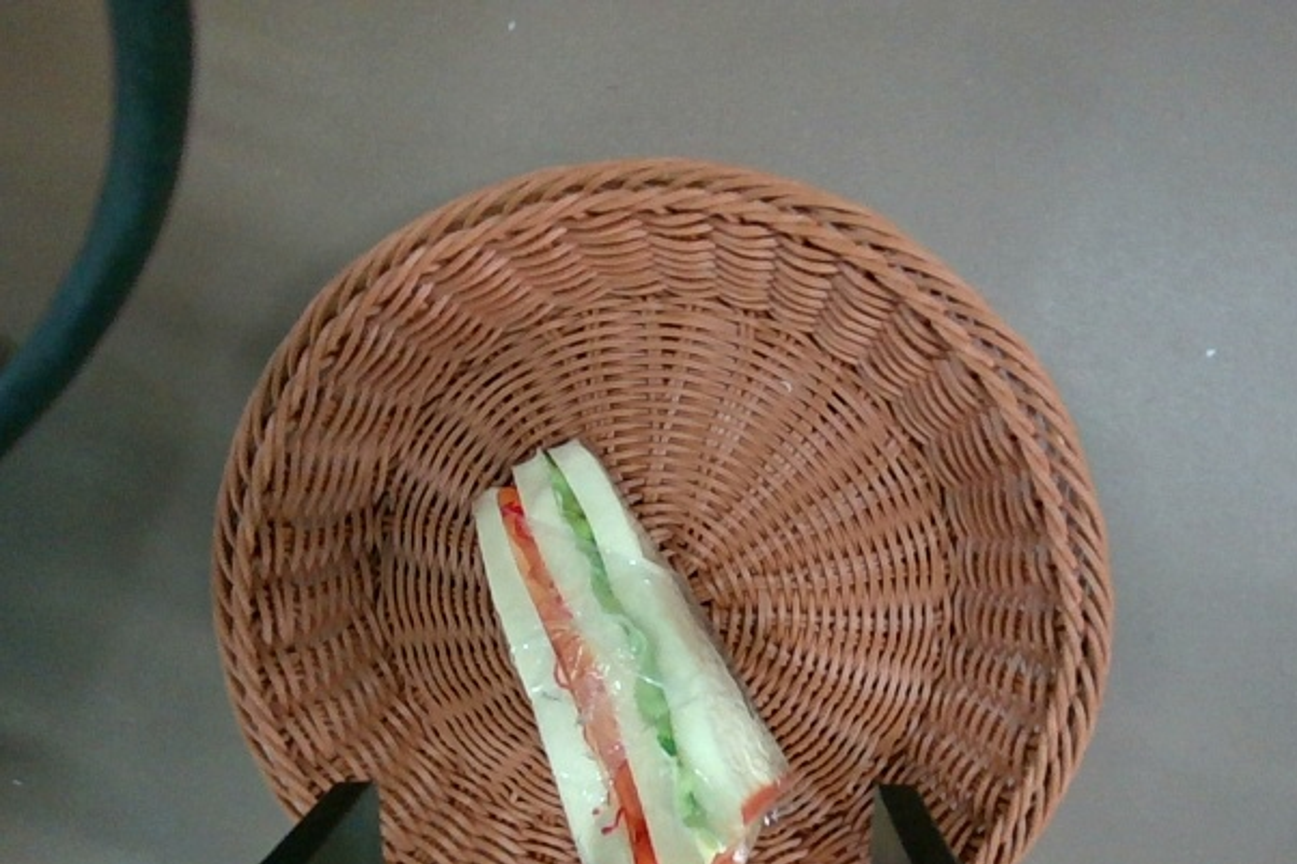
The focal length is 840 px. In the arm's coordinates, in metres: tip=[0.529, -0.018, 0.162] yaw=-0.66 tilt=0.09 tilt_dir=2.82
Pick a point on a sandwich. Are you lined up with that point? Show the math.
Sandwich: at (668, 765)
Where the gripper would land: (671, 666)
Offset right in the picture ≈ 0.001 m
Offset up in the picture ≈ -0.019 m
Picture right, in the arm's axes = (cos(yaw), sin(yaw)) = (cos(-0.66), sin(-0.66)) = (0.790, -0.613)
Picture up, in the arm's axes = (-sin(yaw), cos(yaw)) = (0.613, 0.790)
Move = offset right × picture right + offset up × picture up = 0.001 × (0.790, -0.613) + (-0.019) × (0.613, 0.790) = (-0.011, -0.016) m
Target = tip + move = (0.529, -0.018) + (-0.011, -0.016) = (0.518, -0.034) m
Distance to move = √((-0.011)² + (-0.016)²) = 0.019 m
Lined up (within 0.02 m)? 0.019 < 0.02, so yes
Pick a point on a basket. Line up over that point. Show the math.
Basket: at (854, 464)
Where the gripper would land: (671, 666)
Offset right in the picture ≈ 0.058 m
Offset up in the picture ≈ 0.048 m
Picture right, in the arm's axes = (cos(yaw), sin(yaw)) = (cos(-0.66), sin(-0.66)) = (0.790, -0.613)
Picture up, in the arm's axes = (-sin(yaw), cos(yaw)) = (0.613, 0.790)
Move = offset right × picture right + offset up × picture up = 0.058 × (0.790, -0.613) + 0.048 × (0.613, 0.790) = (0.075, 0.002) m
Target = tip + move = (0.529, -0.018) + (0.075, 0.002) = (0.604, -0.016) m
Distance to move = √(0.075² + 0.002²) = 0.075 m
Already lined up (within 0.02 m)? 0.075 ≥ 0.02, so no
